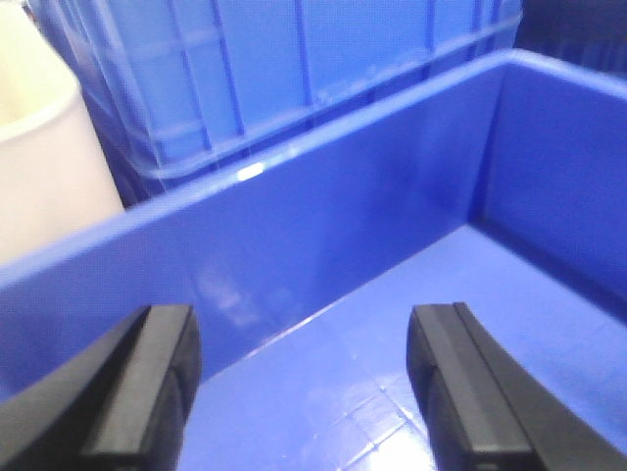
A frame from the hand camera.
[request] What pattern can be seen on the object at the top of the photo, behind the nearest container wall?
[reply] It has a grid-like pattern of lines across its surface.
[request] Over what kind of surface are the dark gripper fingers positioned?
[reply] The smooth blue interior of a container.
[request] What's the z-distance of the bin at (x=324, y=245) from the camera? [mm]
[reply] About 410 mm.
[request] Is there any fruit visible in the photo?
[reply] No, there is no fruit visible in the photo.
